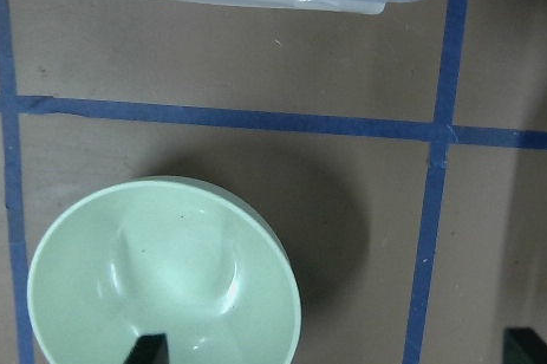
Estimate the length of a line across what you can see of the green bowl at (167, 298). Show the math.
Actual size ≈ 13.4 cm
Opposite edges: (27, 303), (299, 303)
Apparent size = 299 - 27 = 272 px
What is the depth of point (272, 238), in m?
0.254
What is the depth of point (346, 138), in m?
0.296
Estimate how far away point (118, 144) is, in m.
0.306
